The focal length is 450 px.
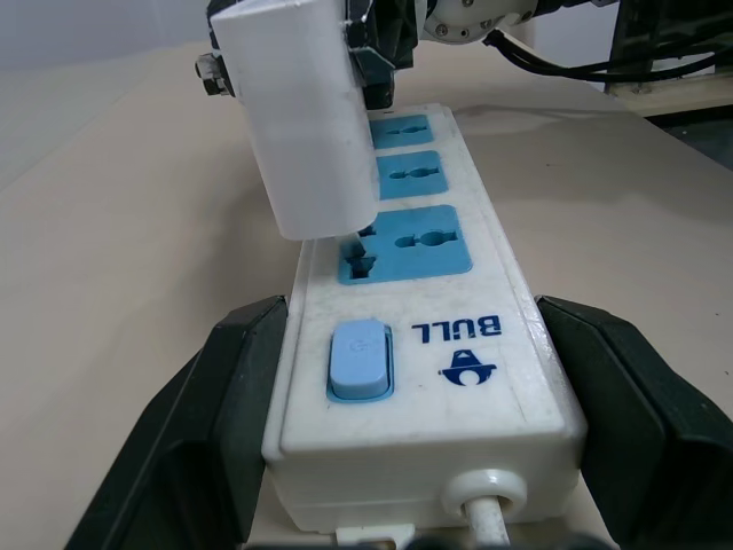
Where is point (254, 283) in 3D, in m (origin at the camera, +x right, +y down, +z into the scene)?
(-0.042, 0.003, 0.172)

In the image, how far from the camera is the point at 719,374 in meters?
0.122

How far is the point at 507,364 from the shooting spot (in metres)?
0.085

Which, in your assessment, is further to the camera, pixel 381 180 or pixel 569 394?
pixel 381 180

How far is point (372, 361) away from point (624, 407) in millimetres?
42

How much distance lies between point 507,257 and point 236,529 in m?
0.083

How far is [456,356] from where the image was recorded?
0.291ft

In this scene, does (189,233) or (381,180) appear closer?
(381,180)

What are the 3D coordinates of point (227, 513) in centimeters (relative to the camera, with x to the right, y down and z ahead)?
(-2.1, 3.6, 6.7)

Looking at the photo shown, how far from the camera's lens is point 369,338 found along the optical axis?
9.0 centimetres

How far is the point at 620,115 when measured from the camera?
0.263 m

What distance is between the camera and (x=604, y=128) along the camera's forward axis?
253 millimetres

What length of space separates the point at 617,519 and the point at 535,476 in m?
0.014

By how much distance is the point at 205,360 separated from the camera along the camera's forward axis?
0.243 ft

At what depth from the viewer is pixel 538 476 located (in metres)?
0.079

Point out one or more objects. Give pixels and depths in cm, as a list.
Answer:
- blue socket (403, 244): 12.4 cm
- white charger (302, 116): 8.3 cm

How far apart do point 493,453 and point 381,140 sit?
0.134 m
